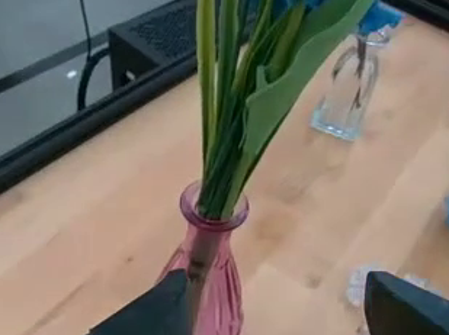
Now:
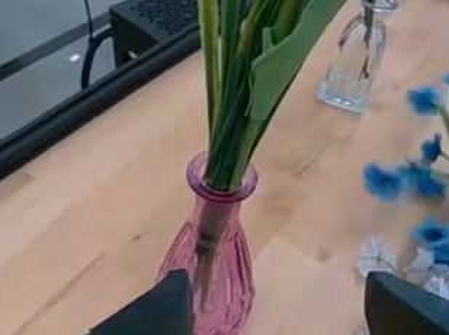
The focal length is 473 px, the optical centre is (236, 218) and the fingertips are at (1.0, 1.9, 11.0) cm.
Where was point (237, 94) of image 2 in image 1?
[231, 127]
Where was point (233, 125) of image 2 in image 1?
[226, 156]
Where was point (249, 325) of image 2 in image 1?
out of view
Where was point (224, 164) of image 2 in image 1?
[217, 193]
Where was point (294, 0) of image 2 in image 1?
[288, 42]
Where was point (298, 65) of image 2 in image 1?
[291, 103]
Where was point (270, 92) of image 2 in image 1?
[264, 126]
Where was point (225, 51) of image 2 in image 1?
[221, 86]
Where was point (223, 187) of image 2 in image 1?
[215, 216]
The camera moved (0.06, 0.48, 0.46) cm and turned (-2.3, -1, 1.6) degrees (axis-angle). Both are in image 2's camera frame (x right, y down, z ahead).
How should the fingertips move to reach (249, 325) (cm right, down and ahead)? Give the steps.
In image 1: out of view, so can't triangulate
Estimated depth ~ 34.1 cm
Right of the camera = (x - centre x) * depth / focal length = (249 - 236) * 34.1 / 473 = 0.9 cm
Down from the camera = (y - centre y) * depth / focal length = (325 - 218) * 34.1 / 473 = 7.7 cm
Offset = (right, down, depth) - fingertips = (0.9, 7.7, 34.1) - (1.0, 1.9, 11.0) = (-0.1, 5.8, 23.1) cm
Between the fingers? no
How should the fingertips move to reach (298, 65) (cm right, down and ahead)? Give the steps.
In image 1: (291, 103)
Lens distortion: small
With the camera's turn undone = (291, 103) rotated by (2.3, 1, -1.6) degrees = (296, 81)
Disparity in y = 81 - 65 = 16 px
Pixels from centre = 81 - 218 = -137 px
Depth = (focal length * move down - pixels from centre * move ahead) / disparity = (473 * 0.48 - (-137) * 0.46) / 16 = (227.04 - (-63.02)) / 16 = 290.06 / 16 = 18.1 cm
Right of the camera = (x - centre x) * depth / focal length = (298 - 236) * 18.1 / 473 = 2.4 cm
Down from the camera = (y - centre y) * depth / focal length = (65 - 218) * 18.1 / 473 = -5.9 cm
Offset = (right, down, depth) - fingertips = (2.4, -5.9, 18.1) - (1.0, 1.9, 11.0) = (1.4, -7.8, 7.1) cm
Between the fingers? no
